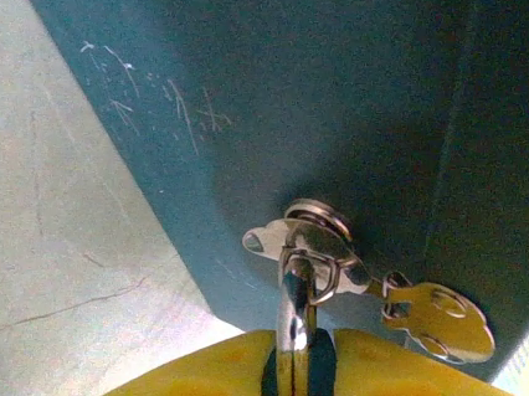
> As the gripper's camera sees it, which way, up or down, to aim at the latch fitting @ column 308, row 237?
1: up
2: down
1
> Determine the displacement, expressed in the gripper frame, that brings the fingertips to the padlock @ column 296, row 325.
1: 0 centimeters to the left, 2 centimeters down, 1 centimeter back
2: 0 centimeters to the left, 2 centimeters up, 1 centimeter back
2
